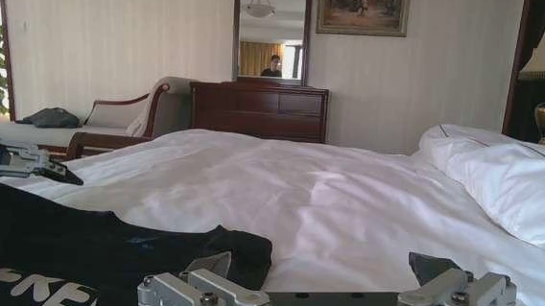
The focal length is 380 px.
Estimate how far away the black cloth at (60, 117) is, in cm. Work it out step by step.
True size ~ 44.2 cm
Edge pixels: (28, 116), (78, 118)
Apparent size = sqrt((78 - 28)**2 + (118 - 116)**2) = 50 px
Depth = focal length * true size / apparent size = 380 * 44.2 / 50 = 335.9 cm
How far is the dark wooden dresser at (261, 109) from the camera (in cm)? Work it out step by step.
True size ~ 112.1 cm
Edge pixels: (194, 104), (326, 115)
Apparent size = sqrt((326 - 194)**2 + (115 - 104)**2) = 132 px
Depth = focal length * true size / apparent size = 380 * 112.1 / 132 = 322.7 cm
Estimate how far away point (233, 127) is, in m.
3.175
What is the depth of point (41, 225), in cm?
48.3
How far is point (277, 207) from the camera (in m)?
0.671
